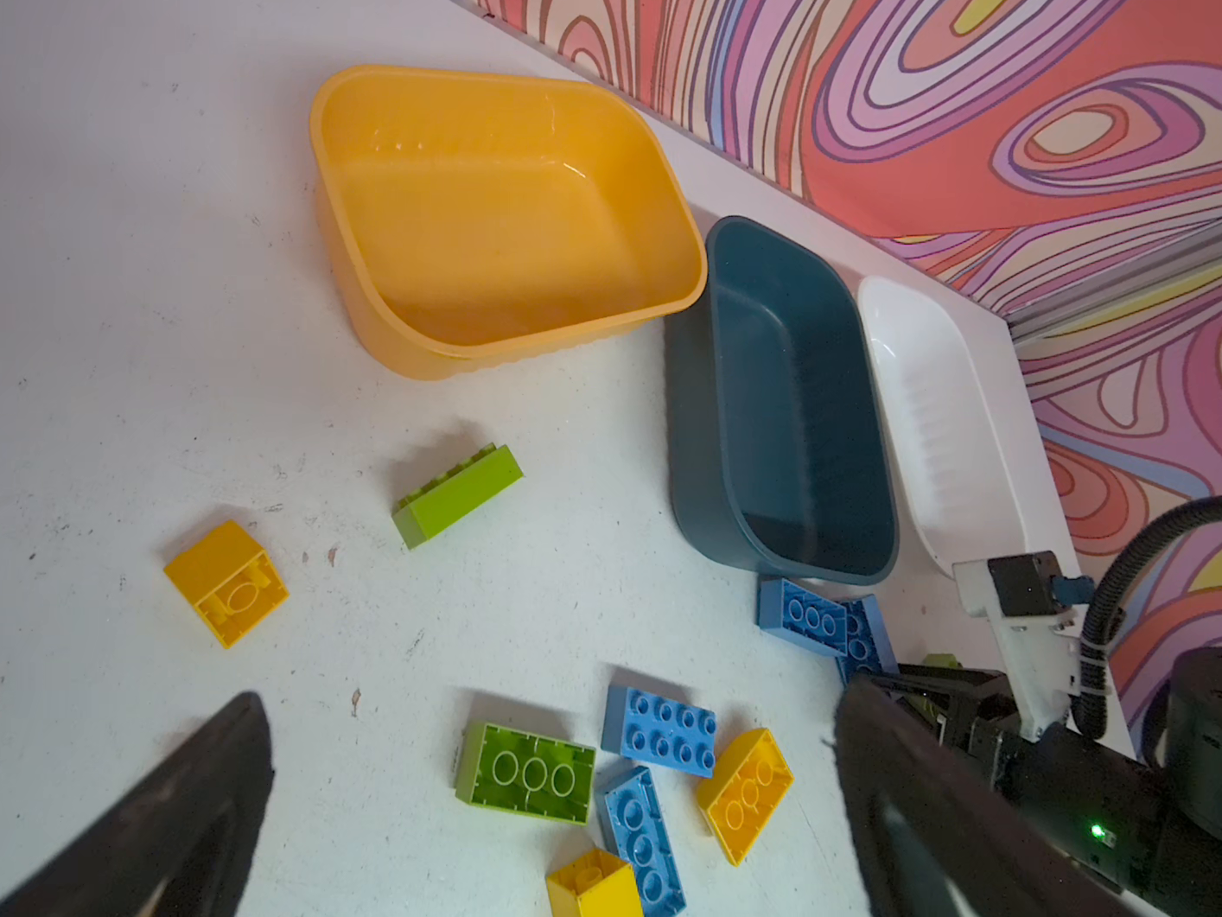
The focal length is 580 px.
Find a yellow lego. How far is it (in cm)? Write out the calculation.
Position in the image: (221, 574)
Edges: (199, 542), (261, 620)
Apparent size = sqrt((261 - 199)^2 + (620 - 542)^2) = 100 px
Physical size: about 4.2 cm
Distance = focal length * physical size / apparent size = 580 * 4.2 / 100 = 24.4 cm
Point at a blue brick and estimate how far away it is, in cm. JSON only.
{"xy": [630, 815], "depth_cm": 31.2}
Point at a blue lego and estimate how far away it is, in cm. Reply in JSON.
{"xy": [658, 733], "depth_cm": 32.1}
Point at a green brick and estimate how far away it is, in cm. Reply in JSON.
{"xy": [526, 772], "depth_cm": 28.6}
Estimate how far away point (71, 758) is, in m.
0.221
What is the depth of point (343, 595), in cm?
28.4
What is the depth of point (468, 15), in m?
0.465
